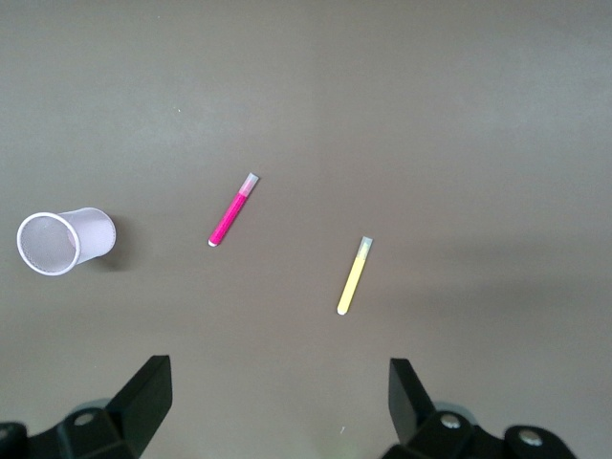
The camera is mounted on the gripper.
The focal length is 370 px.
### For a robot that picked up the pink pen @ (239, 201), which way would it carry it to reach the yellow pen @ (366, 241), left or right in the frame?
right

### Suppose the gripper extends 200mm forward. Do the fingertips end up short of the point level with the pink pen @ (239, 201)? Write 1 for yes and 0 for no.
1

